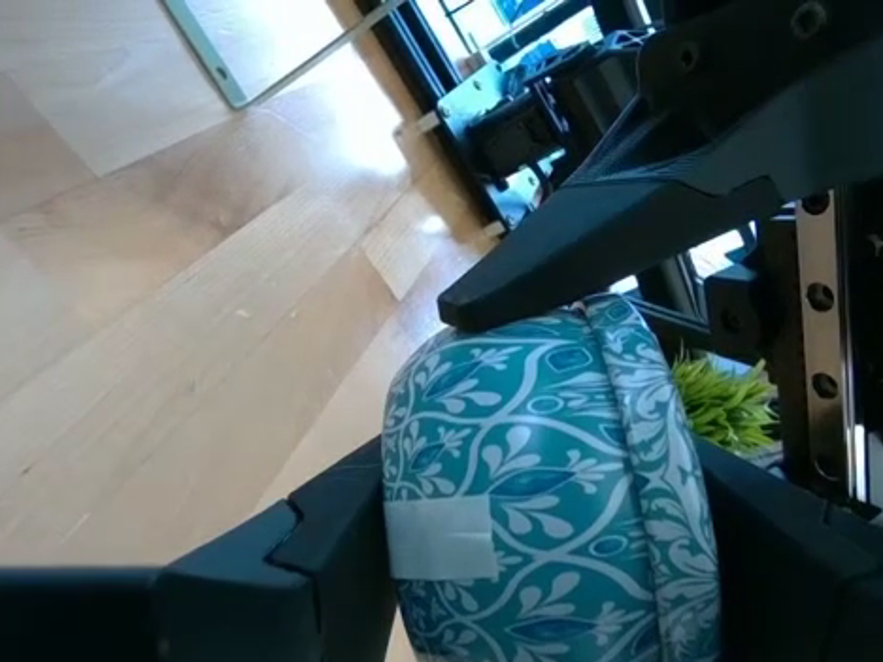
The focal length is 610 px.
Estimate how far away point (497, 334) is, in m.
0.091
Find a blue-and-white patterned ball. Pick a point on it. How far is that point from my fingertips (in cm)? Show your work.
Where the fingertips would meet: at (534, 452), depth: about 11.0 cm
Blue-and-white patterned ball: at (549, 515), depth: about 7.2 cm
Forward = object depth - fingertip depth = 7.2 - 11.0 = -3.8 cm
Right of the fingertips: about -0.2 cm
Down from the fingertips: about 0.1 cm
Distance = sqrt(forward^2 + right^2 + down^2) = sqrt((-3.8)^2 + (-0.2)^2 + 0.1^2) = 3.8 cm
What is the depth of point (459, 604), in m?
0.076
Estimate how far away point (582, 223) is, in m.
0.097
